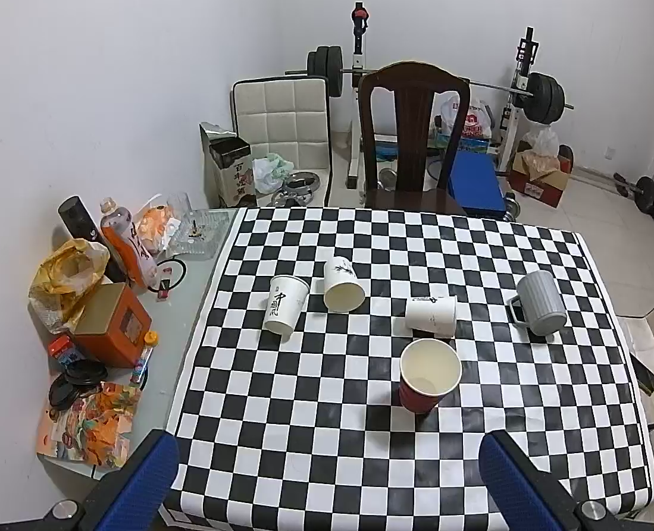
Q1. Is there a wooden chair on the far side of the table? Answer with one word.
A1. Yes

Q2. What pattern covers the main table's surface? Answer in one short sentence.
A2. It has a black and white checkered pattern.

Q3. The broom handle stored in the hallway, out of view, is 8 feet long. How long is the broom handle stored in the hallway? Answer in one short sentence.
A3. The broom handle is 8 feet long.

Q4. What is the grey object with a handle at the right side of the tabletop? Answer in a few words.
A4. A grey mug

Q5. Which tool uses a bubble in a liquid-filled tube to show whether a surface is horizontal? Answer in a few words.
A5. A spirit level

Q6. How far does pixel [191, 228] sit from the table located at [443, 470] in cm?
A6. Approximately 75.6 centimeters

